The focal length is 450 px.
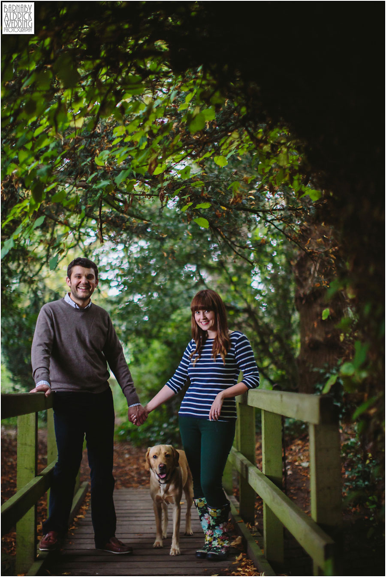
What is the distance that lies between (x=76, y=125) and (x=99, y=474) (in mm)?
2500

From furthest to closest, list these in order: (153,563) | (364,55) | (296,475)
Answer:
(296,475) → (153,563) → (364,55)

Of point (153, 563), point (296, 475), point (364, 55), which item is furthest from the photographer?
point (296, 475)

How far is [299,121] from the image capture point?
199 centimetres

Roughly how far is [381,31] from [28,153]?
182 cm

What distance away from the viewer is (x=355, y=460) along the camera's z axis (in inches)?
223

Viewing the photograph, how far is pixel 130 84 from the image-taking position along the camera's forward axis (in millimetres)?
2434

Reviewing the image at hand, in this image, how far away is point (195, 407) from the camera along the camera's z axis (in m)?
3.22

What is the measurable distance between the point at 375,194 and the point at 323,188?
2.33ft

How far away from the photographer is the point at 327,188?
221 cm

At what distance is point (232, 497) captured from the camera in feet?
15.6

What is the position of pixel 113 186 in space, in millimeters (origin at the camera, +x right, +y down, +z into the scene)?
(-578, -736, 3232)

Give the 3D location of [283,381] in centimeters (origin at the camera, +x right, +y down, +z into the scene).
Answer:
(199, 204, 984)

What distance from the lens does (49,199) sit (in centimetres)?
498

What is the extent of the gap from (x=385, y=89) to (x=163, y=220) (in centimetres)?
603

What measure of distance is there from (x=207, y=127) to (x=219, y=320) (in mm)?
1594

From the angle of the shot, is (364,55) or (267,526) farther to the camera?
(267,526)

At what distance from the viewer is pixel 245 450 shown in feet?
13.1

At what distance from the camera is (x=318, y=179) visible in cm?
231

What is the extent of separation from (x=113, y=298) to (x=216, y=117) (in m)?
5.75

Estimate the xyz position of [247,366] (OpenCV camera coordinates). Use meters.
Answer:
(0.39, 0.56, 3.22)

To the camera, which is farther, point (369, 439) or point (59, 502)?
point (59, 502)
